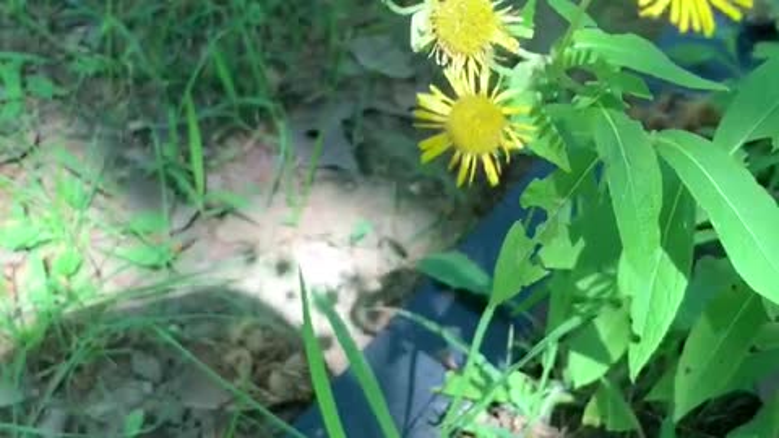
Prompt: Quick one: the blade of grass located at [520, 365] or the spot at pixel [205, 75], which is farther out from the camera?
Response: spot at pixel [205, 75]

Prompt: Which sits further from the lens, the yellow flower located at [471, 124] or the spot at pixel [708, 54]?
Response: spot at pixel [708, 54]

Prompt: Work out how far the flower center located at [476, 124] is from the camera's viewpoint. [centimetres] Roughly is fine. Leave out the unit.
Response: 62

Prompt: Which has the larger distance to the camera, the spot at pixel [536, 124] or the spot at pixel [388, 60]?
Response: spot at pixel [388, 60]

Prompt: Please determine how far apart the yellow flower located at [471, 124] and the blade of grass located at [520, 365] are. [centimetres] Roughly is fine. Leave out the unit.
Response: 10

